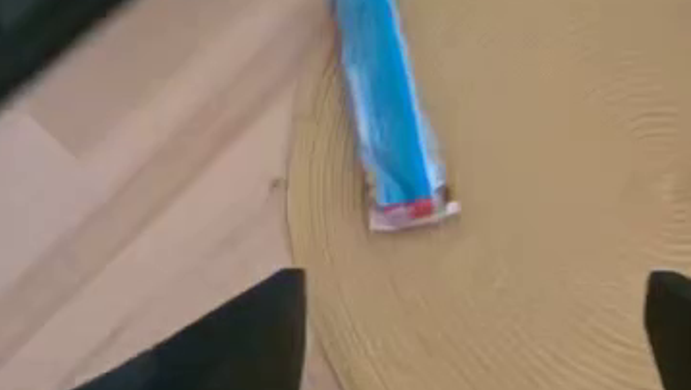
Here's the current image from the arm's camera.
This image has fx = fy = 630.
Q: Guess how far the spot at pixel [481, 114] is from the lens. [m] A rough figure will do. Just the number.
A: 0.31
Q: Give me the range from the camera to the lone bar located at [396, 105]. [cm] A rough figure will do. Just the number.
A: 29
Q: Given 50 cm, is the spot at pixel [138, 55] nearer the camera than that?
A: Yes
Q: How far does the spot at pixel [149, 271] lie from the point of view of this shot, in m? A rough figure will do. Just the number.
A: 0.29
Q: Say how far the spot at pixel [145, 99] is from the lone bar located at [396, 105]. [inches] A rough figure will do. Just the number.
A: 5
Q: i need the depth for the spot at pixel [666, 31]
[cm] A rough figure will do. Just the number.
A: 32
